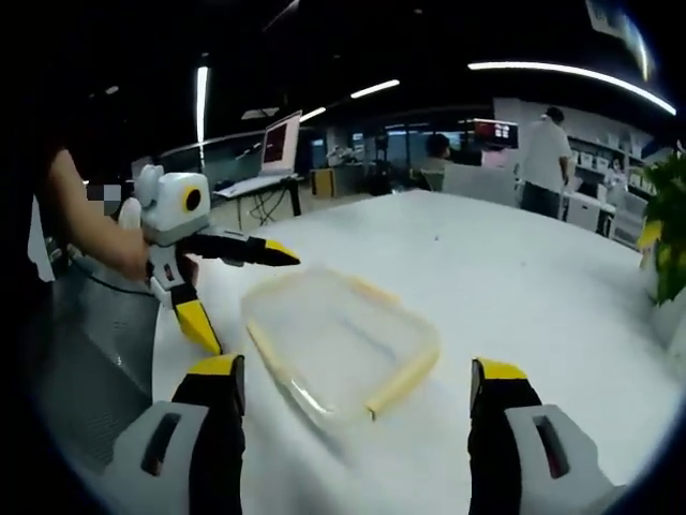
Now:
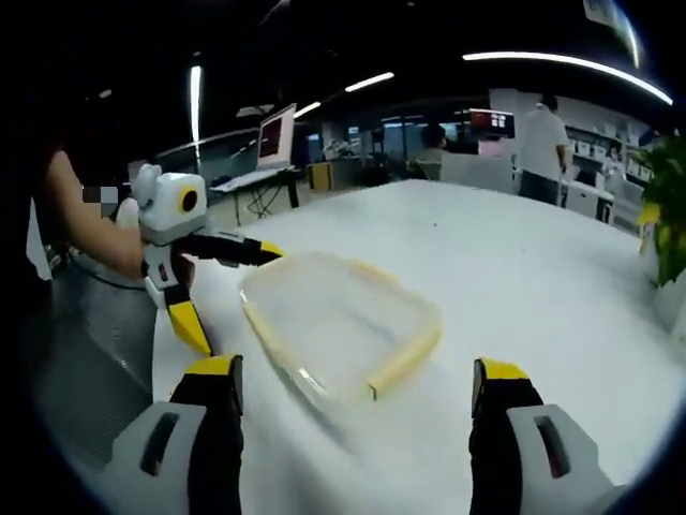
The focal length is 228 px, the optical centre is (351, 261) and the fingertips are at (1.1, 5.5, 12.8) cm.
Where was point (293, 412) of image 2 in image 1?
[293, 426]
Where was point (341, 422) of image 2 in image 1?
[340, 437]
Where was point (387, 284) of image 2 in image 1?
[388, 305]
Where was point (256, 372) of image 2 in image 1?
[258, 384]
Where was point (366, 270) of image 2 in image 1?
[367, 289]
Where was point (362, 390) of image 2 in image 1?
[361, 407]
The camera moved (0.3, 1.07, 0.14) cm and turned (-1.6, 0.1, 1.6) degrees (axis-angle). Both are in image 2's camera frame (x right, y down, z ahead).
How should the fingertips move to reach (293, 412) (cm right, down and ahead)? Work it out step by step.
In image 1: (293, 426)
Lens distortion: too large to triangulate
Estimated depth ~ 15.4 cm
Right of the camera ~ -4.8 cm
Down from the camera ~ 12.5 cm
From the fingertips = (right, down, depth) - fingertips = (-4.8, 12.5, 15.4) - (1.1, 5.5, 12.8) = (-5.9, 7.0, 2.6) cm
Would closing now pinch that exact spot? no
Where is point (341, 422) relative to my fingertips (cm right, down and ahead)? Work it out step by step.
In image 1: (340, 437)
Lens distortion: too large to triangulate
Estimated depth ~ 14.5 cm
Right of the camera ~ -0.8 cm
Down from the camera ~ 12.5 cm
From the fingertips = (right, down, depth) - fingertips = (-0.8, 12.5, 14.5) - (1.1, 5.5, 12.8) = (-1.9, 7.0, 1.7) cm
Would closing now pinch that exact spot? no
